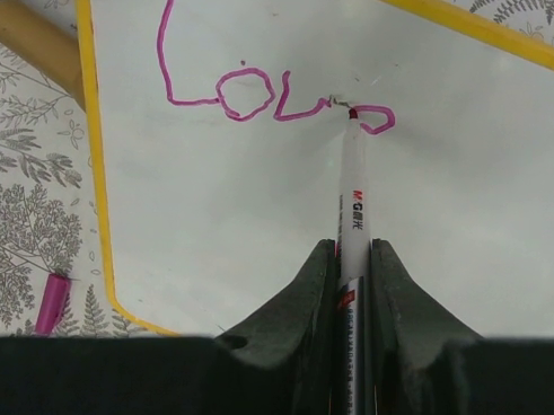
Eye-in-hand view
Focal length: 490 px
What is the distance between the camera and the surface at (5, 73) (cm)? Roughly 39.8 cm.
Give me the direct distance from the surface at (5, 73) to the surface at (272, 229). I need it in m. Around 0.274 m.
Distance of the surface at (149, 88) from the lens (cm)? Estimated at 21.3 cm.
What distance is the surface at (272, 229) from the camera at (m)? 0.249 m, roughly.
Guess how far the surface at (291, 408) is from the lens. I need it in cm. I'd say 5.4 cm.
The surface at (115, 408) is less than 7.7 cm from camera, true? Yes.
